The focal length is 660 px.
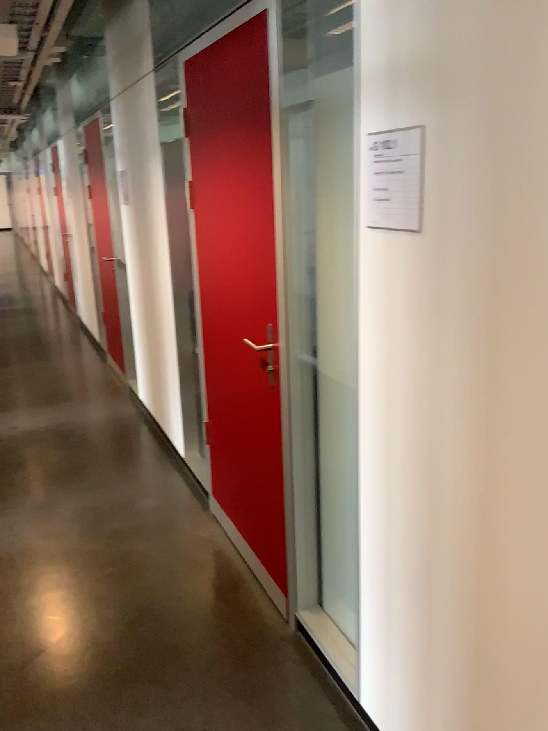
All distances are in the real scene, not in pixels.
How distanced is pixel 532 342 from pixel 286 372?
1.11 m

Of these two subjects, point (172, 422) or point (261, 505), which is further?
point (172, 422)

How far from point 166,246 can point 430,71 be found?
2.61m

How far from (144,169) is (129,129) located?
279mm

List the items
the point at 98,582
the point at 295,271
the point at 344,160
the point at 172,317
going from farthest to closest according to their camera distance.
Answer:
the point at 172,317 > the point at 98,582 > the point at 295,271 > the point at 344,160

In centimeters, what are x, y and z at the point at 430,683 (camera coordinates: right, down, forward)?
(37, 76, 159)

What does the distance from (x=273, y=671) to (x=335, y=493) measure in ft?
2.10

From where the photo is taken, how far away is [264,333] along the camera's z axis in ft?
7.59

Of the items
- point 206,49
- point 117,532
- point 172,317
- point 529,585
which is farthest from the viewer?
point 172,317

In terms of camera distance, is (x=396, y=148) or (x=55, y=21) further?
(x=55, y=21)

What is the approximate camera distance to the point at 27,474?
3805mm

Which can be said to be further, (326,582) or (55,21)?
(55,21)

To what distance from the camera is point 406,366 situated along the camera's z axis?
59.7 inches

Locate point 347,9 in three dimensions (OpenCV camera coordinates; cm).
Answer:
(20, -98, 178)

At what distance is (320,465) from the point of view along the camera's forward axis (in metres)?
2.24

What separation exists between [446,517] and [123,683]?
137 cm

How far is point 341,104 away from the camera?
1854mm

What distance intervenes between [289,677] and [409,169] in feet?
5.54

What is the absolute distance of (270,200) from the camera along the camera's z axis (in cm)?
210

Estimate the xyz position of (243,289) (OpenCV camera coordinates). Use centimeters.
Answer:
(-12, -29, 248)

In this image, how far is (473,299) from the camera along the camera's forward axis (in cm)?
125

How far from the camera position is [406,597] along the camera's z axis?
5.42ft

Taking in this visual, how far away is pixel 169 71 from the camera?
336cm
